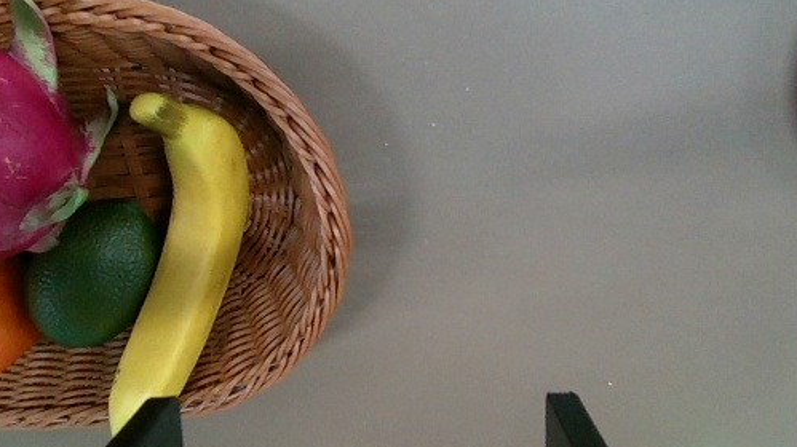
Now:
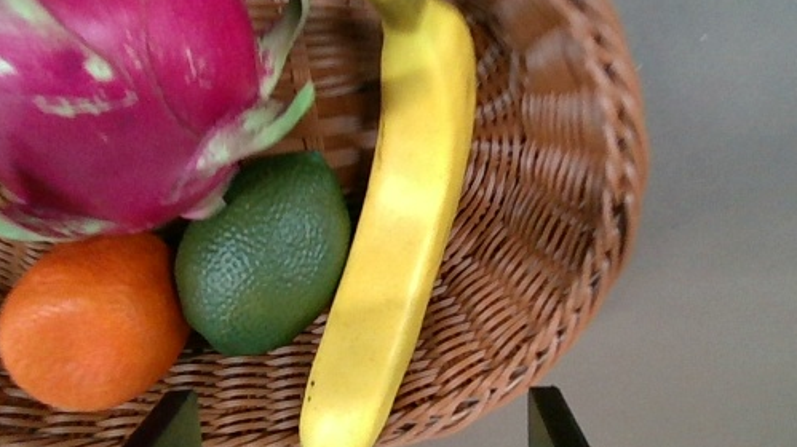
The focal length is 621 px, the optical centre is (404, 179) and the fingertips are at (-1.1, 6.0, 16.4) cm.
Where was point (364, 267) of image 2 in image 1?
[160, 292]
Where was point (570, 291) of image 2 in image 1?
[305, 311]
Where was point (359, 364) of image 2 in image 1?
[151, 360]
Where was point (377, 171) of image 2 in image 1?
[172, 221]
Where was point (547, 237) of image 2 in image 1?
[303, 266]
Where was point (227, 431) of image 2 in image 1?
[67, 403]
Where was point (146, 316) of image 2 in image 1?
out of view
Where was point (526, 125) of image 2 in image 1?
[294, 186]
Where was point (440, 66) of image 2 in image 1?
[203, 157]
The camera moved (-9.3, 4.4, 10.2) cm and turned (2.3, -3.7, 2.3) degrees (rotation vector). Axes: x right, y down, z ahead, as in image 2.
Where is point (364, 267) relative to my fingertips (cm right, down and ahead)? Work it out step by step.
Same point in image 1: (160, 292)
Lens distortion: small
Without the rotation = (160, 292) rotated by (-2.3, 3.7, -2.3) degrees = (208, 324)
Shift in x = 208 - 364 = -156 px
Pixels from centre = 208 - 404 = -196 px
Depth = (focal length · move right - pixels from centre · move ahead) / shift = (621 · (-9.3) - (-196) · 10.2) / (-156) = (-5775.3 - (-1999.2)) / (-156) = -3776.1 / (-156) = 24.2 cm
Right of the camera = (x - centre x) · depth / focal length = (364 - 404) · 24.2 / 621 = -1.6 cm
Down from the camera = (y - centre y) · depth / focal length = (267 - 179) · 24.2 / 621 = 3.4 cm
Offset = (right, down, depth) - fingertips = (-1.6, 3.4, 24.2) - (-1.1, 6.0, 16.4) = (-0.5, -2.6, 7.8) cm
Between the fingers? no
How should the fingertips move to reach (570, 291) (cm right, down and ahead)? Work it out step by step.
Same point in image 1: (305, 311)
Lens distortion: small
Without the rotation = (305, 311) rotated by (-2.3, 3.7, -2.3) degrees = (351, 339)
Shift in x = 351 - 570 = -219 px
Pixels from centre = 351 - 404 = -53 px
Depth = (focal length · move right - pixels from centre · move ahead) / shift = (621 · (-9.3) - (-53) · 10.2) / (-219) = (-5775.3 - (-540.6)) / (-219) = -5234.7 / (-219) = 23.9 cm
Right of the camera = (x - centre x) · depth / focal length = (570 - 404) · 23.9 / 621 = 6.4 cm
Down from the camera = (y - centre y) · depth / focal length = (291 - 179) · 23.9 / 621 = 4.3 cm
Offset = (right, down, depth) - fingertips = (6.4, 4.3, 23.9) - (-1.1, 6.0, 16.4) = (7.5, -1.7, 7.5) cm
Between the fingers? no
